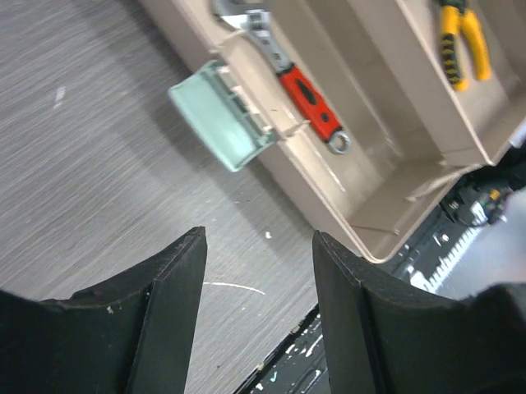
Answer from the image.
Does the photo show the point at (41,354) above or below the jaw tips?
below
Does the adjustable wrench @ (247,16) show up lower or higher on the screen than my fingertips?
higher
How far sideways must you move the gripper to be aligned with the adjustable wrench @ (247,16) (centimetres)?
1.8 cm to the left
